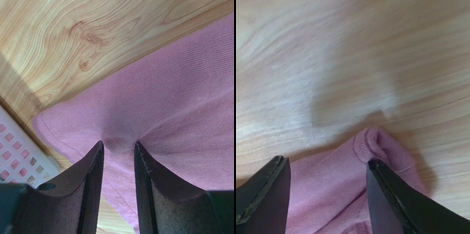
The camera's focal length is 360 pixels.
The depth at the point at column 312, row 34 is 5.2 inches.
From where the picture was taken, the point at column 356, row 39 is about 5.1 inches away.
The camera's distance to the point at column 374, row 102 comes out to 5.6 inches.
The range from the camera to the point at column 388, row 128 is 5.8 inches.
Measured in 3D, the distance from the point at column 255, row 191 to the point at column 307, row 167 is 2.7 inches.
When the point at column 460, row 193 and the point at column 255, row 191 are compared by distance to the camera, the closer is the point at column 255, row 191.
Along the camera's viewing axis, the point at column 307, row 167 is 6.6 inches out.
